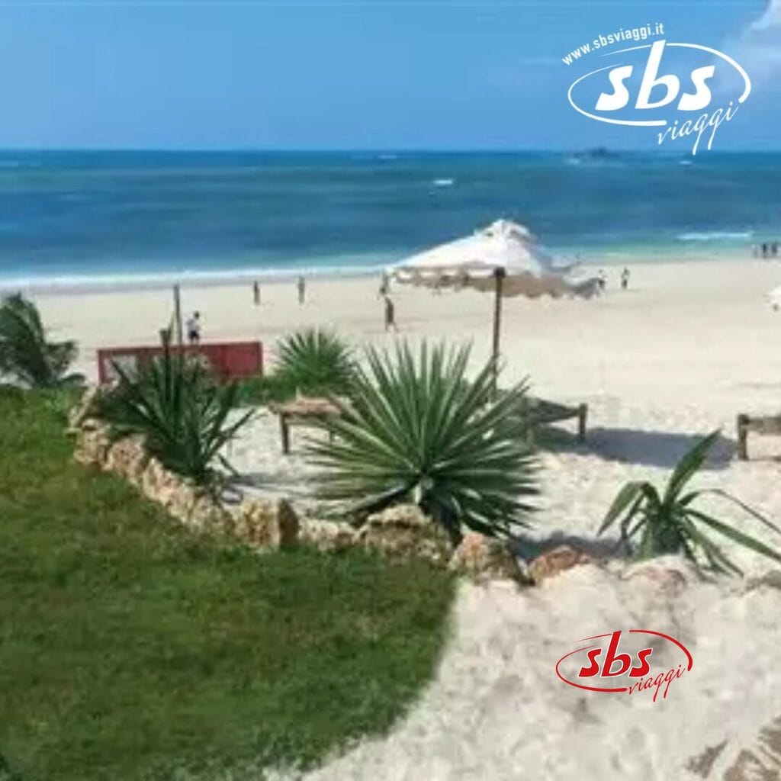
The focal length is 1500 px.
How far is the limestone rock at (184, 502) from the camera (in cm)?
857.0
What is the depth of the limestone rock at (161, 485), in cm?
904.7
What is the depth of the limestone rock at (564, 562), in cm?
740.2
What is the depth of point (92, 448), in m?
10.023
